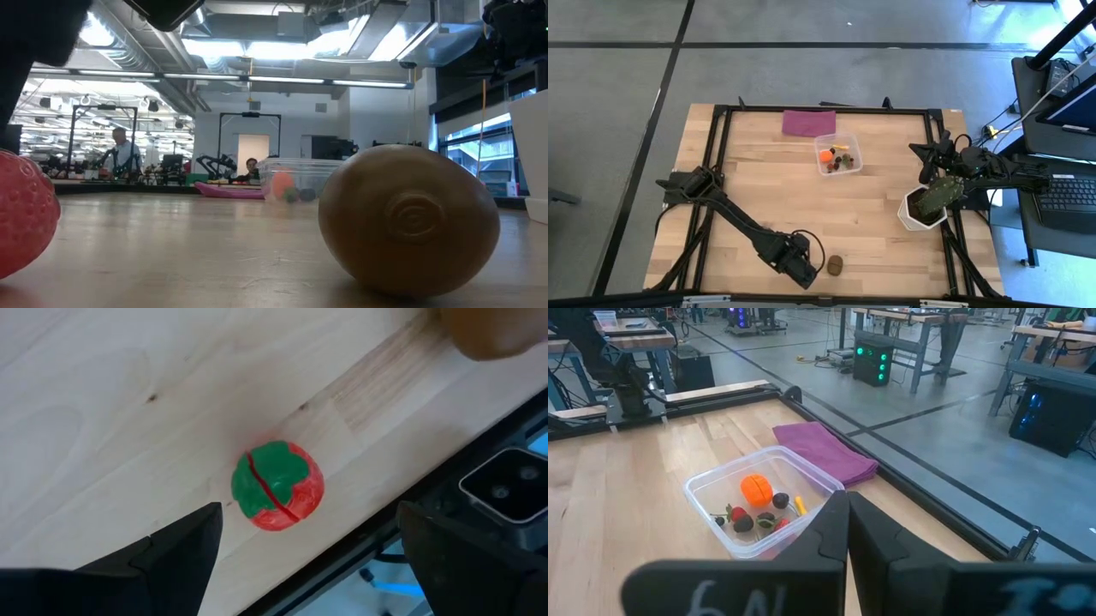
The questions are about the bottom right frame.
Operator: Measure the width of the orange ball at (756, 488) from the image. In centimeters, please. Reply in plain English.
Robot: A gripper closing on the orange ball at (756, 488) needs an opening of about 4.1 cm.
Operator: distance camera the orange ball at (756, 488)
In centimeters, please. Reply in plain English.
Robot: The orange ball at (756, 488) sits 41.1 cm from the camera.
